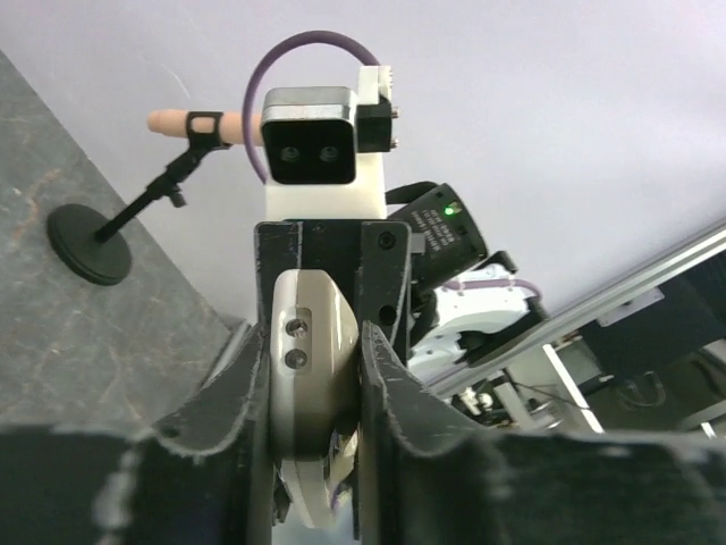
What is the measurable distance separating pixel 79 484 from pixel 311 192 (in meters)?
0.22

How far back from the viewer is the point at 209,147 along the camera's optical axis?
21.07 inches

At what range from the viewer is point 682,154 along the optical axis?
773 millimetres

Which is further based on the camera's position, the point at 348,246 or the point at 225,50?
the point at 225,50

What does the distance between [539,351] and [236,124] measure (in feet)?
2.42

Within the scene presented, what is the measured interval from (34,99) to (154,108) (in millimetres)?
165

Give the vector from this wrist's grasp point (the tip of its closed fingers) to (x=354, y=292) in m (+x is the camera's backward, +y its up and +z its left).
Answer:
(-0.082, 0.010, -0.009)

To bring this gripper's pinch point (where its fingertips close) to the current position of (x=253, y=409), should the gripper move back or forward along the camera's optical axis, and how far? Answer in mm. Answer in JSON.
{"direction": "back", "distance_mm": 64}

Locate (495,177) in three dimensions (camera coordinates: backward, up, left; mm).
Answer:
(-781, 148, -205)

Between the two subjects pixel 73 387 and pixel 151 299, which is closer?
pixel 73 387

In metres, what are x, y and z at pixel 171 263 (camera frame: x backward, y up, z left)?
(-0.742, 0.013, 0.299)

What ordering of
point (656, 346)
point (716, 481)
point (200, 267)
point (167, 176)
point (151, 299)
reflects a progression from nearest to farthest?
1. point (716, 481)
2. point (167, 176)
3. point (151, 299)
4. point (200, 267)
5. point (656, 346)

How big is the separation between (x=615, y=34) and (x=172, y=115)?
620mm

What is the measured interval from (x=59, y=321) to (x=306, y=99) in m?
0.42

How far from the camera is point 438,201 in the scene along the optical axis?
30.7cm

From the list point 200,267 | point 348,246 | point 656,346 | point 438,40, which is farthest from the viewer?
point 656,346

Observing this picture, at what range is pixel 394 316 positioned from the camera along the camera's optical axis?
0.21m

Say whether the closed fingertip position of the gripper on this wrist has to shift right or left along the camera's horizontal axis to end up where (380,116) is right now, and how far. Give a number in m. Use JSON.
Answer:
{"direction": "right", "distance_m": 0.021}

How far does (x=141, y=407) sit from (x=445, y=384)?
54.1cm

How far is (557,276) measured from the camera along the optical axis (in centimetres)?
83.6

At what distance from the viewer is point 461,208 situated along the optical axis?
0.994 ft

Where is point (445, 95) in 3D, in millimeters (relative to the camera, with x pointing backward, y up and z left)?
(-741, 264, -121)

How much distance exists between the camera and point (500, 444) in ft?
0.11

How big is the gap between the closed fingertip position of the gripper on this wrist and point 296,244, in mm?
76

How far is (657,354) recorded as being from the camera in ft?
3.23

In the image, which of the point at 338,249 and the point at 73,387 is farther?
the point at 73,387

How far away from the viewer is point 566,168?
0.78 m
